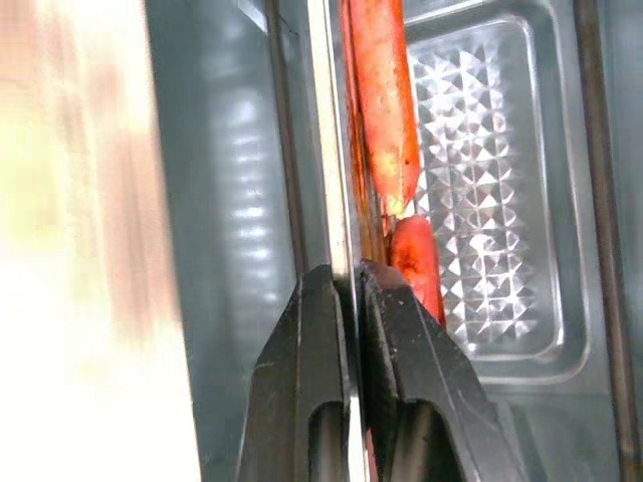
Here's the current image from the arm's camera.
farther one between the shiny ribbed silver sausage tray at column 482, row 201 and the spot at column 358, row 403 - The shiny ribbed silver sausage tray at column 482, row 201
the spot at column 358, row 403 to the spot at column 456, row 147 straight line - 301 mm
depth separation the spot at column 489, row 430 to the spot at column 456, row 147 - 278 mm
depth at the spot at column 306, row 356 - 62 mm
measured depth of the spot at column 375, row 362 - 68 mm
the spot at column 344, row 220 distance to camera - 84 mm
